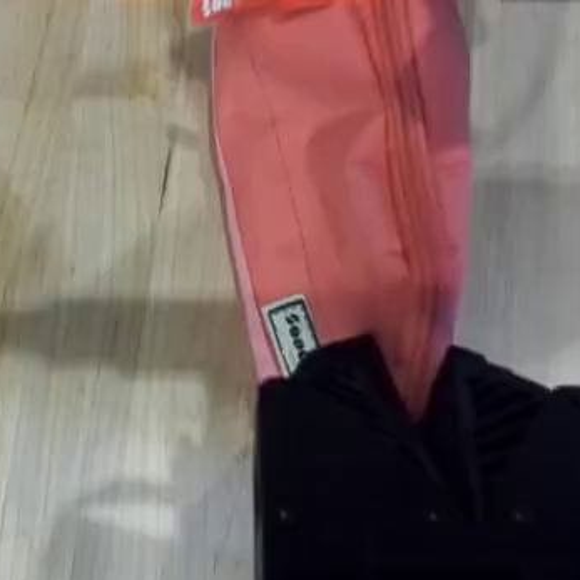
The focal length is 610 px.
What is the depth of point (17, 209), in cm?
26.7
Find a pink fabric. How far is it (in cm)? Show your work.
Pixel: (341, 184)
Opposite edges: (226, 204), (468, 204)
Size in the image = 468 - 226 = 242 px
Physical size ≈ 8.0 cm
Distance from the camera = focal length * physical size / size in the image = 610 * 8.0 / 242 = 20.2 cm
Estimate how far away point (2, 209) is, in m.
0.266
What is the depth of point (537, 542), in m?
0.108
